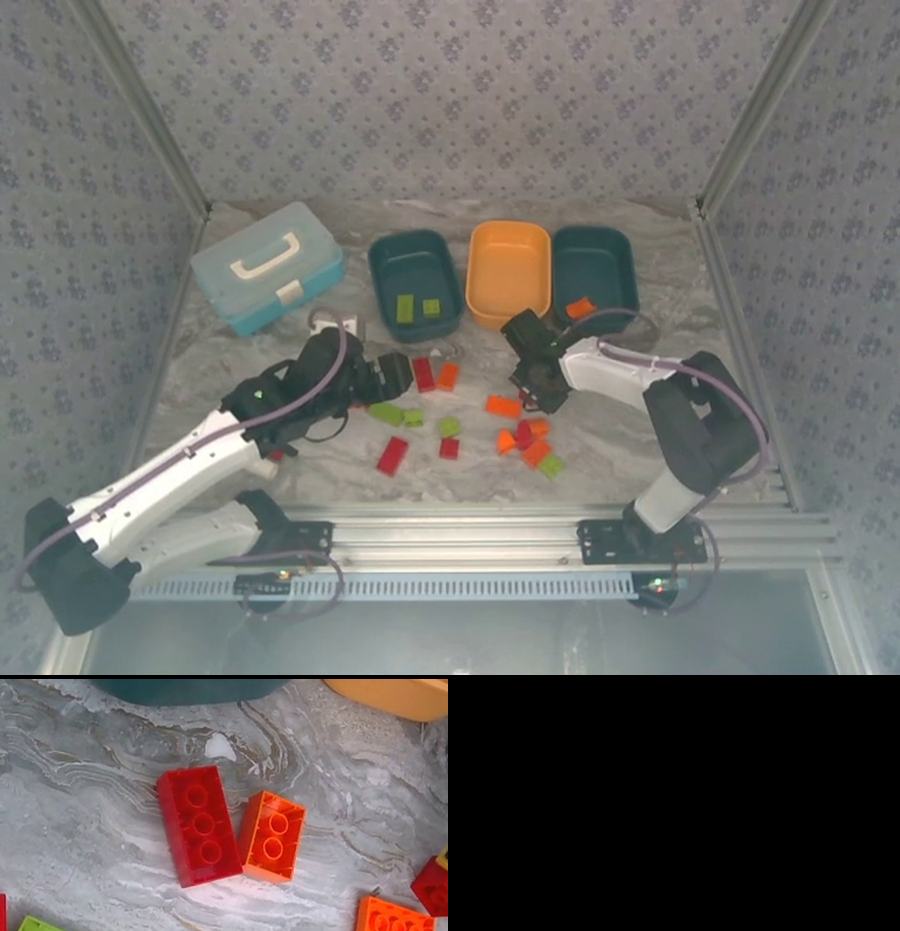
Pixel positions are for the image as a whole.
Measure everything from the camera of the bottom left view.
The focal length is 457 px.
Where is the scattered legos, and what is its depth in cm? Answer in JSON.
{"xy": [200, 824], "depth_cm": 25.5}
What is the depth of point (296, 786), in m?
0.312
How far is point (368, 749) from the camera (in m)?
0.350
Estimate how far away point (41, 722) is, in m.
0.242
